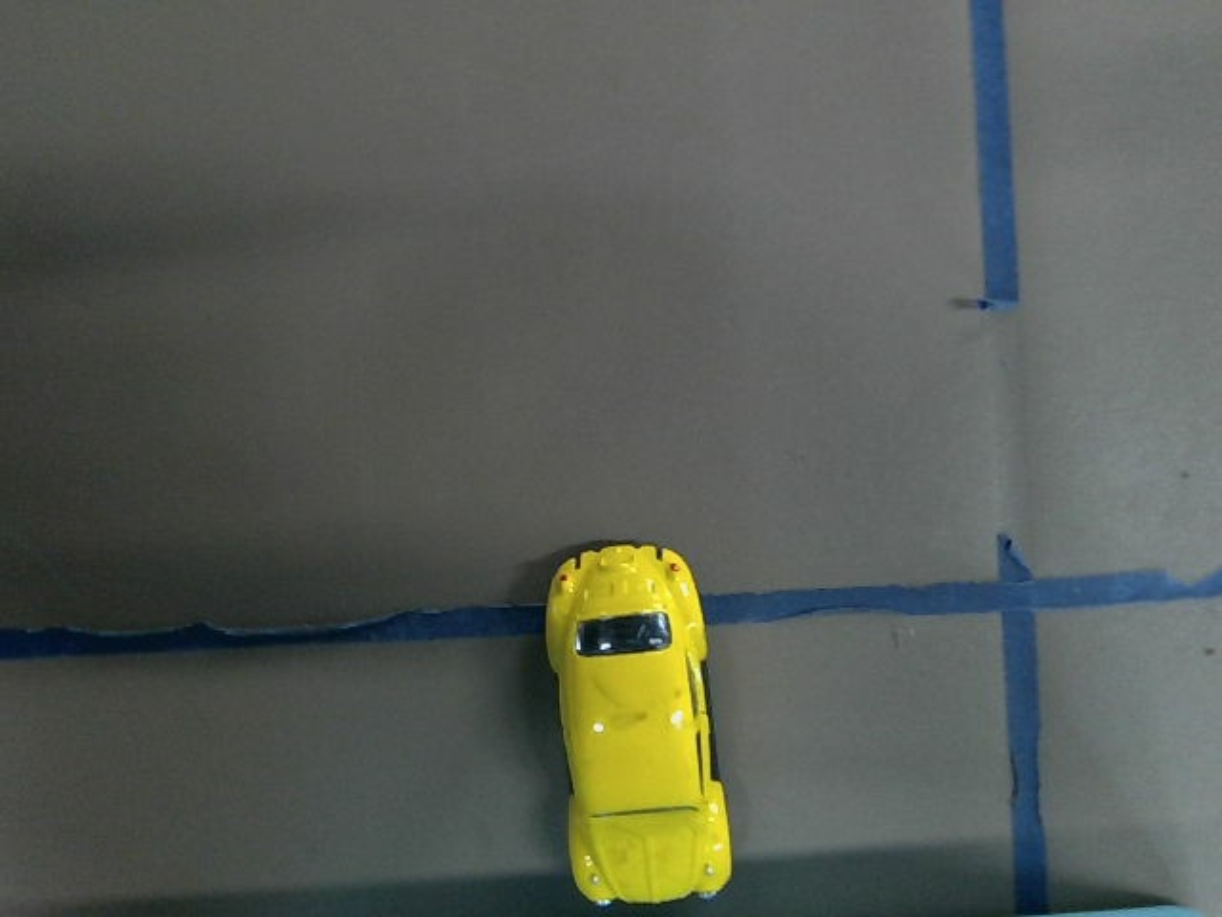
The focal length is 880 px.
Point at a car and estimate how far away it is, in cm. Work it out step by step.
Pixel: (625, 619)
Opposite edges: (563, 732), (711, 715)
Apparent span = √((711 - 563)² + (732 - 715)²) = 149 px
Real span ≈ 4.2 cm
Depth = focal length × real span / apparent span = 880 × 4.2 / 149 = 24.8 cm
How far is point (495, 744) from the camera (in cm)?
27.6
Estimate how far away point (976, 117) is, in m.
0.26
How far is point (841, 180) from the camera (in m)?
0.26
